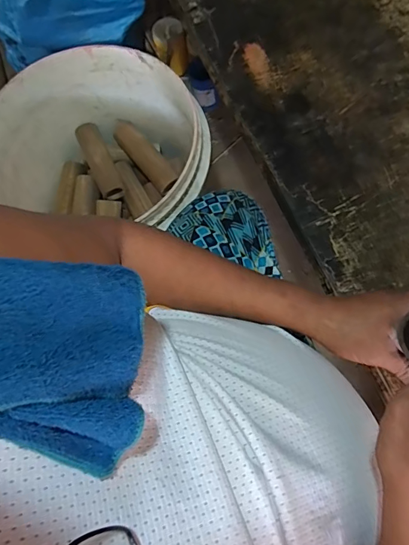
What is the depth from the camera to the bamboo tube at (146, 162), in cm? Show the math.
Opposite edges: (117, 122), (172, 186)
Actual span across the line of sight ≈ 18.4 cm
Span in the image = √((172 − 117)² + (186 − 122)²) = 84 px
Focal length ≈ 410 px
Distance = focal length × actual span ÷ span in the image = 410 × 18.4 ÷ 84 = 89.8 cm
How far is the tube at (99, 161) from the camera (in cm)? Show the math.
Opposite edges: (83, 124), (116, 199)
Actual span across the line of sight ≈ 17.9 cm
Span in the image = √((116 − 83)² + (199 − 124)²) = 82 px
Distance = focal length × actual span ÷ span in the image = 410 × 17.9 ÷ 82 = 89.5 cm
